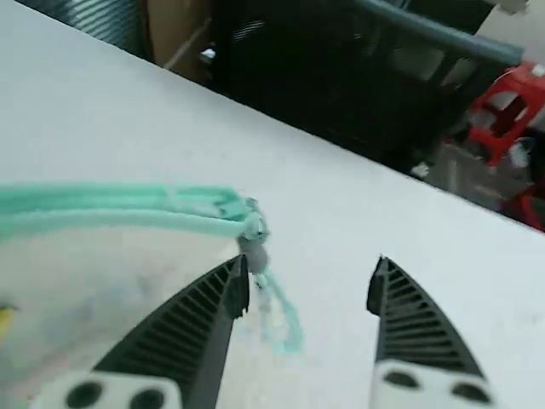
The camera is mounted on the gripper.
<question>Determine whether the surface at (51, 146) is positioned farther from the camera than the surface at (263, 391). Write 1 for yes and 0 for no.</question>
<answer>1</answer>
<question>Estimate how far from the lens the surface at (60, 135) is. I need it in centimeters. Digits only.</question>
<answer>43.3</answer>
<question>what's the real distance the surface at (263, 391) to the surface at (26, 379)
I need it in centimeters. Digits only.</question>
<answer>18.4</answer>
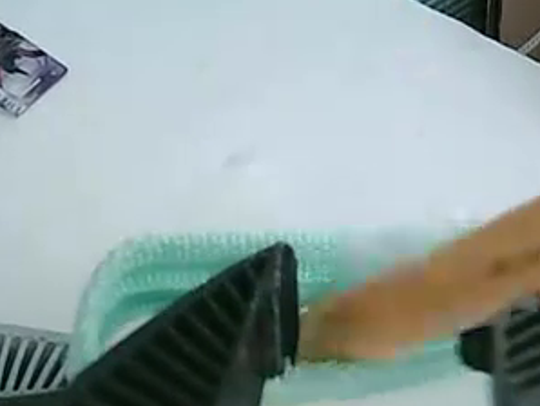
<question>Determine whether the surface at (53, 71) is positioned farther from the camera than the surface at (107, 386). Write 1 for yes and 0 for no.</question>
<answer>1</answer>
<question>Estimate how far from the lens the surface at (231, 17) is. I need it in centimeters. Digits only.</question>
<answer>55.6</answer>
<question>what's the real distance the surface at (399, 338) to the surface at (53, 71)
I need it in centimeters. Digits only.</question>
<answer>42.5</answer>
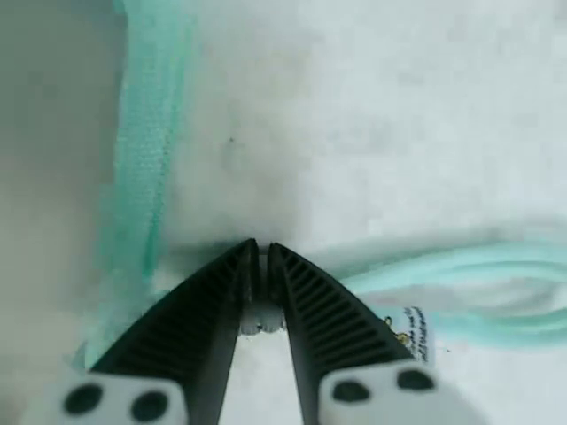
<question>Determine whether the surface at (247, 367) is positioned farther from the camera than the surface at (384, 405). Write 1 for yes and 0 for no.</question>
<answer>1</answer>
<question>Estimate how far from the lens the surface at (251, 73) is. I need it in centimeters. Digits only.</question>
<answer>11.6</answer>
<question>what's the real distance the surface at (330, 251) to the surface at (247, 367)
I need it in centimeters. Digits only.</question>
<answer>6.0</answer>
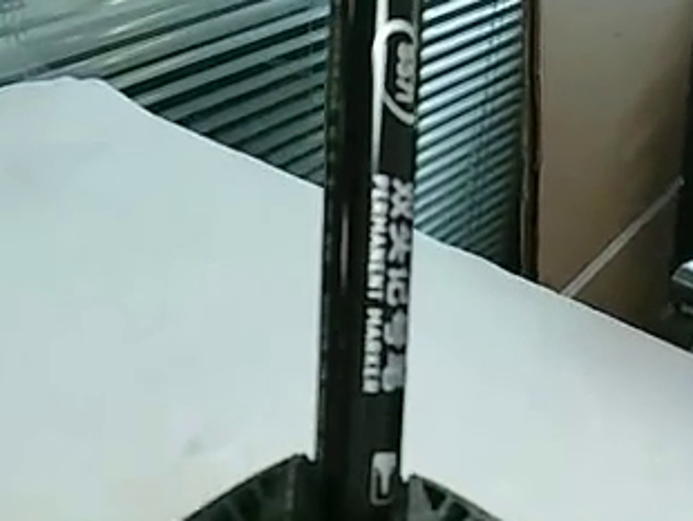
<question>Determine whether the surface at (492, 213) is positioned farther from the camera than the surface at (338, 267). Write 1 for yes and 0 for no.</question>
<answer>1</answer>
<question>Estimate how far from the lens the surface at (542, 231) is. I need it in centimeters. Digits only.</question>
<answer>118.0</answer>
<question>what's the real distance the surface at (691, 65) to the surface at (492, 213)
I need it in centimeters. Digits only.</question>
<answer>35.6</answer>
